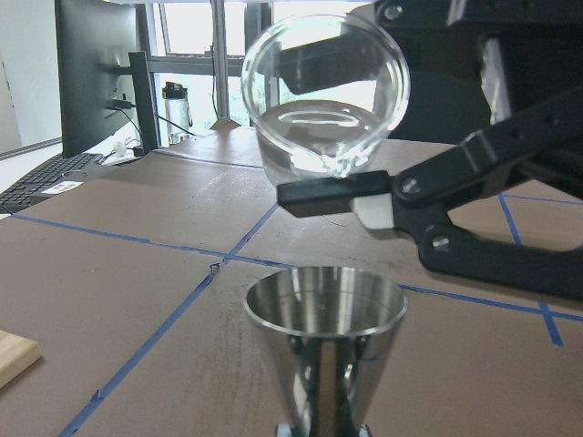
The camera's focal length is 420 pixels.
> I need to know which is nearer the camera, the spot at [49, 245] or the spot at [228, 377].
That would be the spot at [228, 377].
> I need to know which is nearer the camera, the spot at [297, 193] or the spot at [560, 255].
That would be the spot at [560, 255].
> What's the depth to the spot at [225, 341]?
Approximately 43.3 centimetres.
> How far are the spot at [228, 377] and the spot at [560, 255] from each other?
It comes to 33.4 centimetres.
